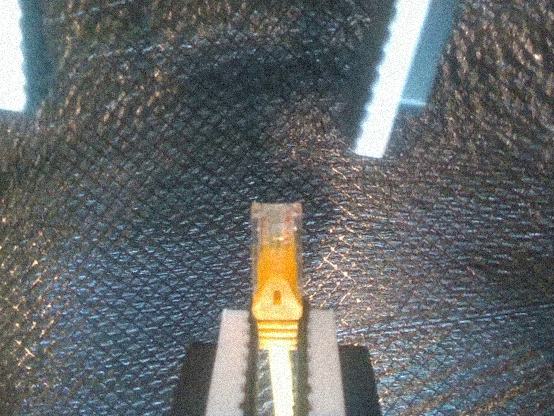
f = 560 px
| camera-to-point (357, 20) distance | 38 cm |
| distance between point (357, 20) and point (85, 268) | 25 cm |
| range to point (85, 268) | 39 cm |
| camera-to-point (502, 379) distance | 39 cm |
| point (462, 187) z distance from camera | 39 cm |
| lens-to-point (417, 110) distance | 38 cm |
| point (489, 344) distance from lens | 39 cm |
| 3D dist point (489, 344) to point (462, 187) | 11 cm |
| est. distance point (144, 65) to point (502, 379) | 33 cm |
